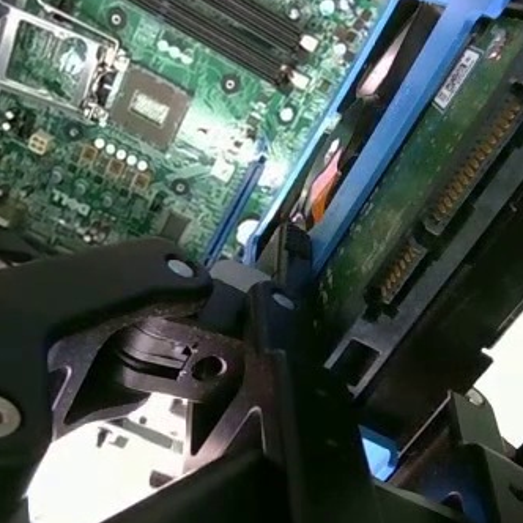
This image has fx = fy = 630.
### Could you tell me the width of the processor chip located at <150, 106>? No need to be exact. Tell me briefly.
It measures about 42 mm.

